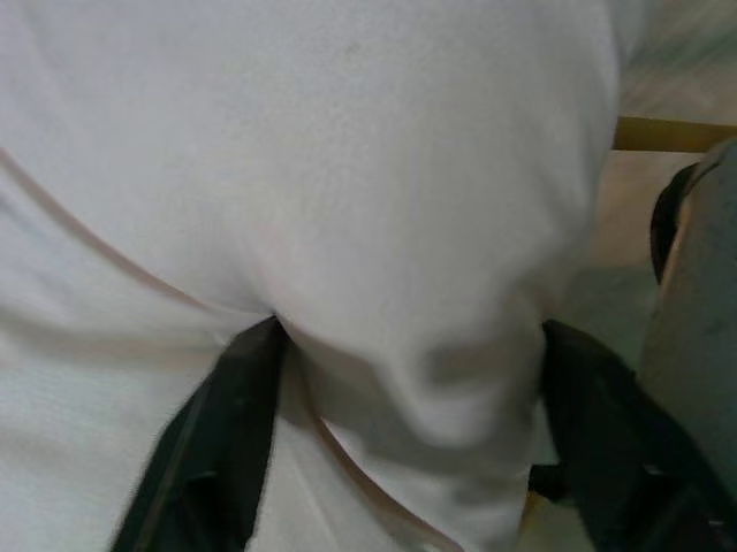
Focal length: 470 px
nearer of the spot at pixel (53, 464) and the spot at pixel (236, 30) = The spot at pixel (236, 30)
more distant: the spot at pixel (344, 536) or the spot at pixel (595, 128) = The spot at pixel (344, 536)
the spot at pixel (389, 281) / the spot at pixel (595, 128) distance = 0.046 m
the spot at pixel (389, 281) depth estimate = 0.076 m
